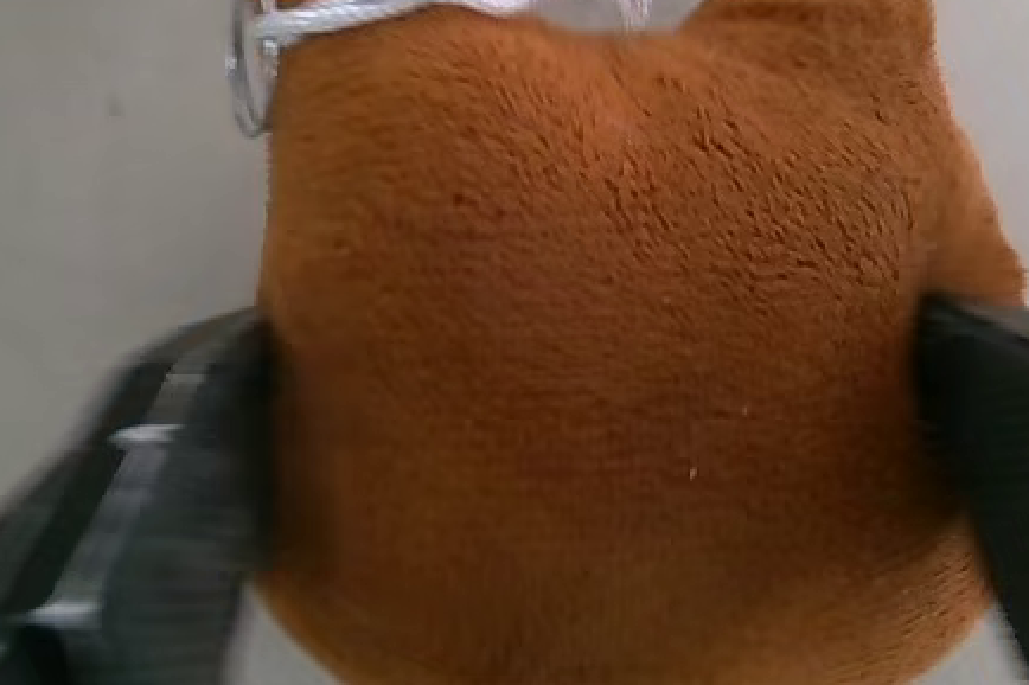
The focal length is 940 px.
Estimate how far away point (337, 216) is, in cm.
8.6
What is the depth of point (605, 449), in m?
0.08
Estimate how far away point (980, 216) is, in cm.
9.7
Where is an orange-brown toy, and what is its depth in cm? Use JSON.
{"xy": [605, 479], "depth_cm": 8.4}
